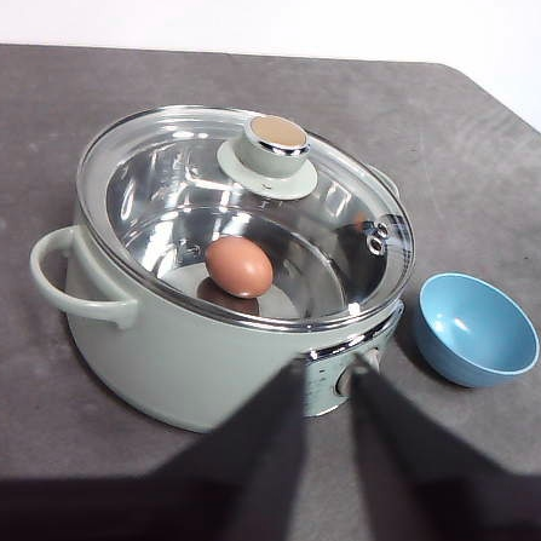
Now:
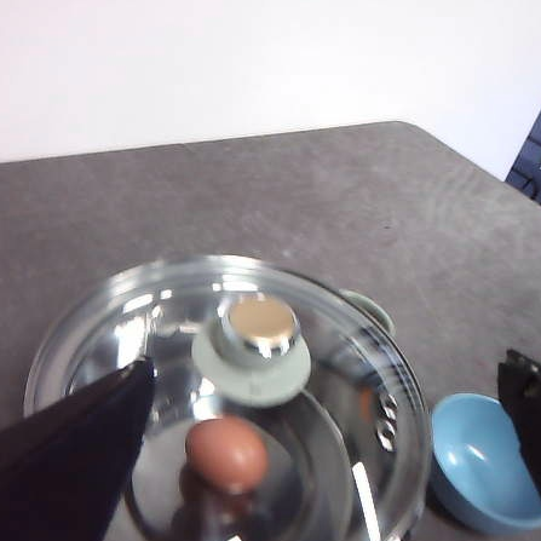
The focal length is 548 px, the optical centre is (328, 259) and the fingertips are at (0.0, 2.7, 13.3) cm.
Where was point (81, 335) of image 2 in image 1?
[126, 147]
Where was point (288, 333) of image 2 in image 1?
[299, 146]
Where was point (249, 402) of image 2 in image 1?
[262, 193]
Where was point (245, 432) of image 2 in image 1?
[256, 252]
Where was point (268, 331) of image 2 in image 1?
[283, 142]
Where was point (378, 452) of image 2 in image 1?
[367, 257]
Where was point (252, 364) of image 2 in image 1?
[266, 169]
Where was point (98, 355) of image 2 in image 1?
[140, 175]
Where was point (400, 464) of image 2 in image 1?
[386, 277]
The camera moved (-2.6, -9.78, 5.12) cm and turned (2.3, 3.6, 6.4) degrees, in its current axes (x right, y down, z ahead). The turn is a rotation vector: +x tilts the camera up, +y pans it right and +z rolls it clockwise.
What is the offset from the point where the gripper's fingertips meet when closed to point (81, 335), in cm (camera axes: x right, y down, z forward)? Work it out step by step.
Match in image 1: (126, 147)
Lens distortion: small
With the camera's turn undone = (126, 147) rotated by (-2.3, -3.6, -6.4) degrees = (77, 193)
Shift in y = 193 − 335 = -142 px
Pixels from centre = 193 − 259 = -66 px
Depth = (focal length × move down − pixels from centre × move ahead) ÷ shift = (548 × (-9.78) − (-66) × 5.12) ÷ (-142) = (-5359.44 − (-337.92)) ÷ (-142) = -5021.52 ÷ (-142) = 35.4 cm
Right of the camera ≈ -15.8 cm
Down from the camera ≈ 4.9 cm
Offset = (right, down, depth) − fingertips = (-15.8, 4.9, 35.4) − (0.0, 2.7, 13.3) = (-15.8, 2.2, 22.1) cm
Is that point where the fingertips would close? no
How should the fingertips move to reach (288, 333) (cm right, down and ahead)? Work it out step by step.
Match in image 1: (299, 146)
Lens distortion: small
With the camera's turn undone = (299, 146) rotated by (-2.3, -3.6, -6.4) degrees = (254, 174)
Shift in y = 174 − 333 = -159 px
Pixels from centre = 174 − 259 = -85 px
Depth = (focal length × move down − pixels from centre × move ahead) ÷ shift = (548 × (-9.78) − (-85) × 5.12) ÷ (-159) = (-5359.44 − (-435.2)) ÷ (-159) = -4924.24 ÷ (-159) = 31.0 cm
Right of the camera = (x − centre x) × depth ÷ focal length = (288 − 328) × 31.0 ÷ 548 = -2.3 cm
Down from the camera = (y − centre y) × depth ÷ focal length = (333 − 259) × 31.0 ÷ 548 = 4.2 cm
Offset = (right, down, depth) − fingertips = (-2.3, 4.2, 31.0) − (0.0, 2.7, 13.3) = (-2.3, 1.5, 17.7) cm
Is that point where the fingertips would close? no
